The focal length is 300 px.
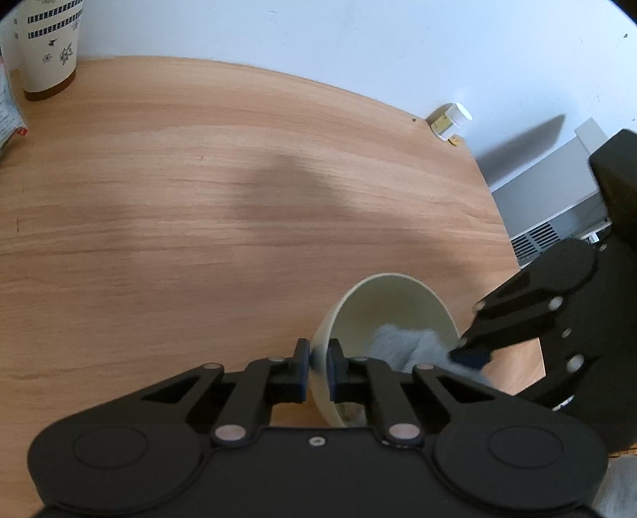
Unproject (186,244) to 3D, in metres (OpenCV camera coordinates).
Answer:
(-0.093, -0.017, 0.195)

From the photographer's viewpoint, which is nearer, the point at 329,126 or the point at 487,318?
the point at 487,318

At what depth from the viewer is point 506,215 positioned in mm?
573

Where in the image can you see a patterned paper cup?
(47, 43)

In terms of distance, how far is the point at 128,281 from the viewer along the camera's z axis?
0.17m

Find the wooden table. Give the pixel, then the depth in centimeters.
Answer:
(198, 179), 21.7 centimeters

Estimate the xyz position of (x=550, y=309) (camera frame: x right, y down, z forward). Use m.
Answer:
(0.117, 0.021, 0.117)

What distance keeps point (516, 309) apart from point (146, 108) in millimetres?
329

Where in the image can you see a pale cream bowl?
(392, 302)

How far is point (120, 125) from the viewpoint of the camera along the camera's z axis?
195 millimetres

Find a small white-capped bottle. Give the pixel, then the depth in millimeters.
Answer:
(450,119), 419 millimeters

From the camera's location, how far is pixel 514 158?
24.38 inches

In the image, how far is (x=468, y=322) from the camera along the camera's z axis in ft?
1.03

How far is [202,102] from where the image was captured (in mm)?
245

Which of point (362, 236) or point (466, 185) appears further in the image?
point (466, 185)

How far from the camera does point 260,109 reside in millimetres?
277

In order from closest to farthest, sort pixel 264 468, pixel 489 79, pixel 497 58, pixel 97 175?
pixel 264 468 → pixel 97 175 → pixel 497 58 → pixel 489 79

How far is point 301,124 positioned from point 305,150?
0.04 meters

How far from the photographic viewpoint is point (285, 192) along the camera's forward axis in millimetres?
254

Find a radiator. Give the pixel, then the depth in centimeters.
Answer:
[557,199], 44.2 centimeters

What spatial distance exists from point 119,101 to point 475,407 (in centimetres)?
32.7

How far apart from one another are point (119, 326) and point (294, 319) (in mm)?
123
